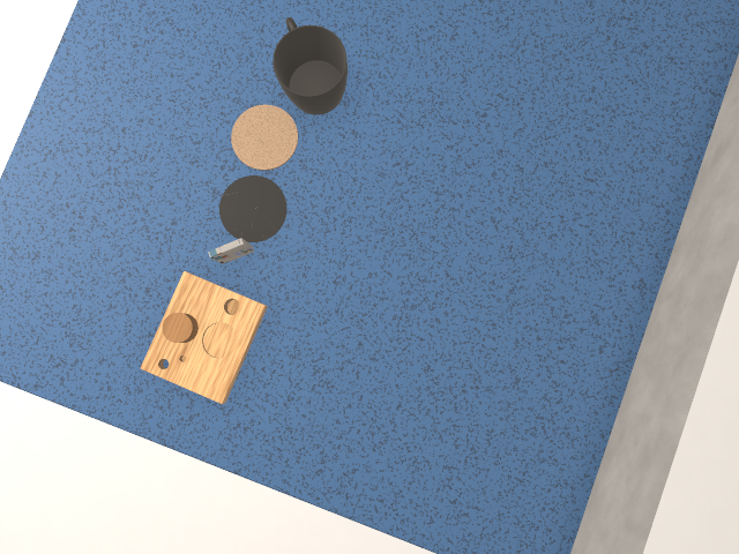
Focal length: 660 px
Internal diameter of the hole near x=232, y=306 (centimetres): 2.2 centimeters
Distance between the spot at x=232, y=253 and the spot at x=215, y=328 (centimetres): 10.7 centimeters
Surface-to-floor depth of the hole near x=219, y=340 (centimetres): 0.7 centimeters
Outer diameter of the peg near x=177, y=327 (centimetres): 4.0 centimeters
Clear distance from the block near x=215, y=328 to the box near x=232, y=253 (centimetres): 2.9 centimeters
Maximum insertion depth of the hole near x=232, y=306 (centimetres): 1.9 centimeters
